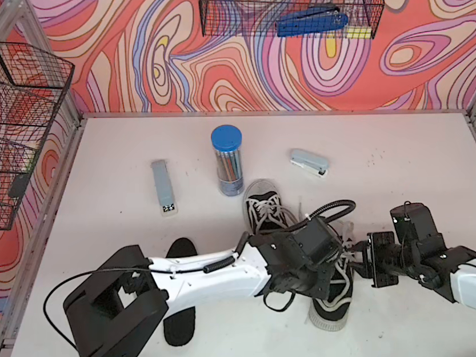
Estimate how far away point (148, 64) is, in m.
1.139
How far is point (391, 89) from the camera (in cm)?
121.1
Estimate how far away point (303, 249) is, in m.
0.657
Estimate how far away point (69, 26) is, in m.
1.034
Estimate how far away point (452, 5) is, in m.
1.015
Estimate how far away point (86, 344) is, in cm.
45.4
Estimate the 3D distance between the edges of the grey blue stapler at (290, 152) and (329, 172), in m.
0.113
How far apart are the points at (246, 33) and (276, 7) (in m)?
0.105
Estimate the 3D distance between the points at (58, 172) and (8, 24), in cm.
41.9
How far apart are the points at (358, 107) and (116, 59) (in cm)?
70.5
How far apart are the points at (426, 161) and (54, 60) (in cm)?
92.9
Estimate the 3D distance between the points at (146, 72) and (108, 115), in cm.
20.8
